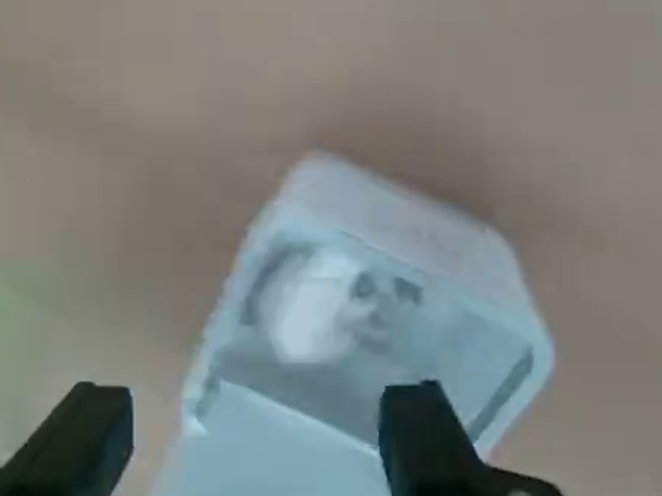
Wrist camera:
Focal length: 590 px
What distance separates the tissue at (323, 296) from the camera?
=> 33.3 cm.
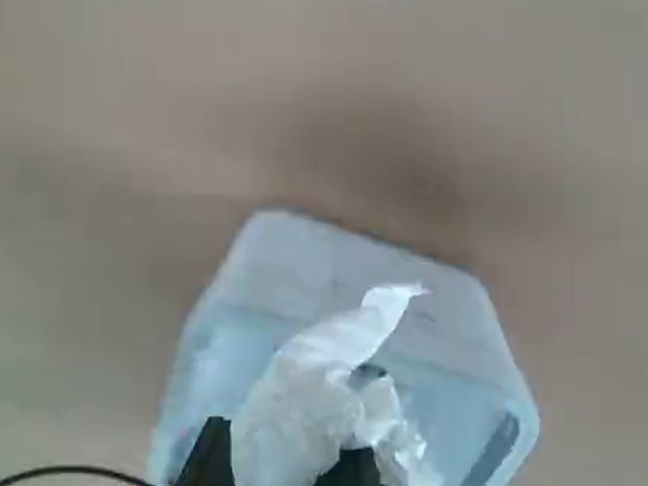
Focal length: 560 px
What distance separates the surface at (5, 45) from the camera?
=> 29.2 cm.
